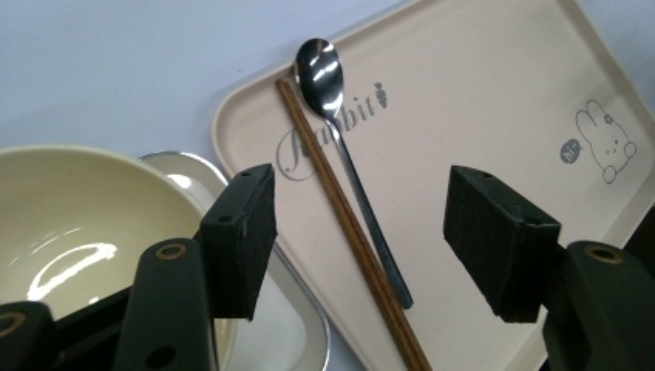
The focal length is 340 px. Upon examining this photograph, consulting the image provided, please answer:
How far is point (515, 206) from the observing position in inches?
3.08

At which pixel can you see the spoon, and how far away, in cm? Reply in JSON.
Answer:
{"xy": [340, 139], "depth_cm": 22.8}

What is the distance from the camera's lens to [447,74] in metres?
0.273

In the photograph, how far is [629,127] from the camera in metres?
0.335

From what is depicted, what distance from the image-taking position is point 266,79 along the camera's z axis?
20.8cm

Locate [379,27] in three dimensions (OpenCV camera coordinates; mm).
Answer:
(39, -120, 253)

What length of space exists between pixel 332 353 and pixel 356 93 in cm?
17.1

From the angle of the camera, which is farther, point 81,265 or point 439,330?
point 439,330

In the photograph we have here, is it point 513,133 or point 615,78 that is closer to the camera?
point 513,133

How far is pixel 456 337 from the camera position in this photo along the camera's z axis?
0.746 ft

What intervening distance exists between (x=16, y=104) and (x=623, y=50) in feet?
1.707

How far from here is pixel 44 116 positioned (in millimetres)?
178

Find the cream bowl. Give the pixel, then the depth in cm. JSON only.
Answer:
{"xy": [79, 217], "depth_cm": 15.4}

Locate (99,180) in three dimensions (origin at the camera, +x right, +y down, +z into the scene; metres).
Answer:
(-0.092, -0.002, 0.134)

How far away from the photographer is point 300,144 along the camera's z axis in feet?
0.714

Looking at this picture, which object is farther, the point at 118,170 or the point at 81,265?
the point at 81,265

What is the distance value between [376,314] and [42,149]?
0.186 meters

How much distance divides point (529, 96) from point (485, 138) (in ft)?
0.237

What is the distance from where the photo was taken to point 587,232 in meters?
0.290

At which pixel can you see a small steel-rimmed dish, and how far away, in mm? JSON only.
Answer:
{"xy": [305, 309], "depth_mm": 197}
